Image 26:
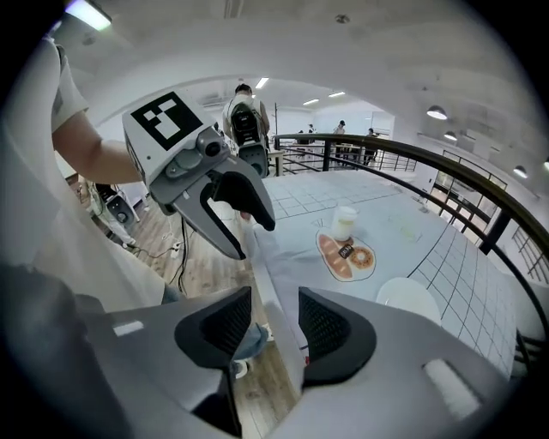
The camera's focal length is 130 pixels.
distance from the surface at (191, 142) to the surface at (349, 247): 0.334 m
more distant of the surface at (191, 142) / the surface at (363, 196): The surface at (363, 196)
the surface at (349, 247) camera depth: 0.271 m
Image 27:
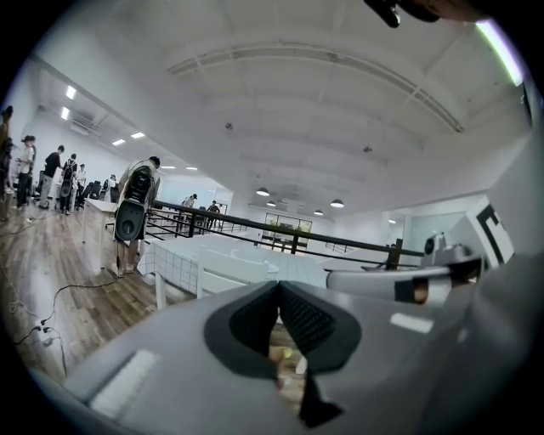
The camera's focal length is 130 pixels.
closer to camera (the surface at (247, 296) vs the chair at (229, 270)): The surface at (247, 296)
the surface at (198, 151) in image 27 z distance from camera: 2.661 m
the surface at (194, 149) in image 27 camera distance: 2.517 m
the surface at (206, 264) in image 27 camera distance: 0.587 m
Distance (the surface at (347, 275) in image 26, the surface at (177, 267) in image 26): 1.415 m
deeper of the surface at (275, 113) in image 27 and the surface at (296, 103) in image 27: The surface at (275, 113) in image 27
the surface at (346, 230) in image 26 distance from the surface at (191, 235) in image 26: 1.677 m
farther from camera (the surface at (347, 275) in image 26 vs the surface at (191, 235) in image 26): The surface at (191, 235) in image 26
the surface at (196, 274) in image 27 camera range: 0.601 m
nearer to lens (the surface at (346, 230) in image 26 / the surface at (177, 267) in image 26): The surface at (346, 230) in image 26
